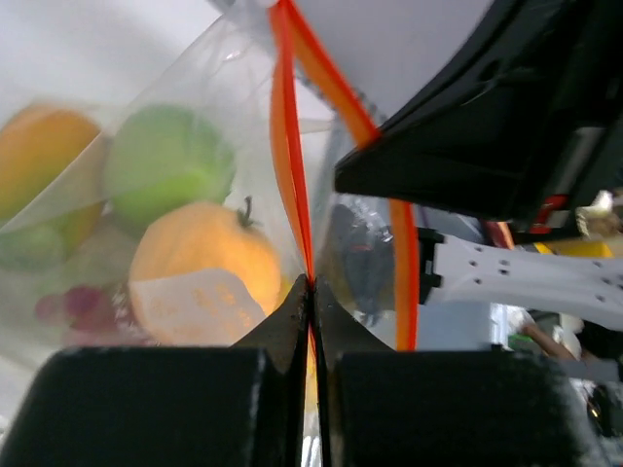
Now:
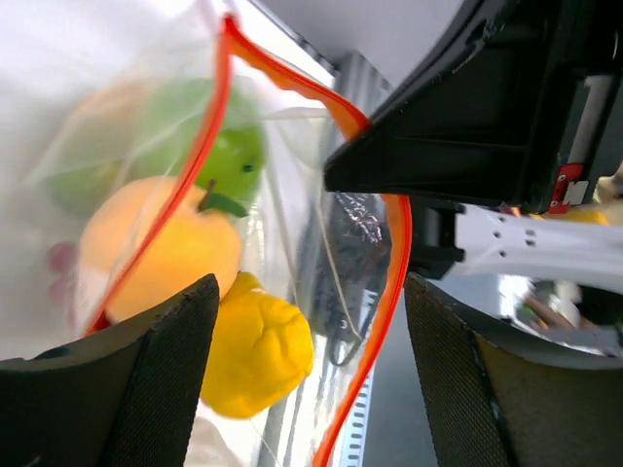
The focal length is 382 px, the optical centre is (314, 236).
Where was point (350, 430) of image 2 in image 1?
hidden
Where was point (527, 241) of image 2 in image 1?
[501, 271]
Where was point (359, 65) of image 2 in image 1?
hidden
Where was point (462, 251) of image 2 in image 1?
[440, 277]
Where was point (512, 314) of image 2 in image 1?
[504, 341]
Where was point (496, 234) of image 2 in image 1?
[473, 263]
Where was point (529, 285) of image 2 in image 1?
[525, 314]
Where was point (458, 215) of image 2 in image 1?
[438, 244]
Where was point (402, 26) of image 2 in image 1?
[399, 69]
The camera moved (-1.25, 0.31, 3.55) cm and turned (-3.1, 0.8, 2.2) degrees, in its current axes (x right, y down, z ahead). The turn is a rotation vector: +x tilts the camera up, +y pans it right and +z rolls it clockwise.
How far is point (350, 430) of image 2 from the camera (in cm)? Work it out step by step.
Same point in image 1: hidden, so can't triangulate
Estimated depth: about 43.5 cm
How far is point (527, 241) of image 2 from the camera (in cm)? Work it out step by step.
Same point in image 1: (501, 271)
Lens distortion: small
Without the rotation = (501, 271) rotated by (3.1, -0.8, -2.2) degrees = (495, 243)
Shift in x = 495 - 527 = -32 px
Pixels from centre = 495 - 314 = 181 px
Depth = (focal length * move right - pixels from centre * move ahead) / shift = (382 * (-1.25) - 181 * 3.55) / (-32) = (-477.5 - 642.55) / (-32) = -1120.05 / (-32) = 35.0 cm
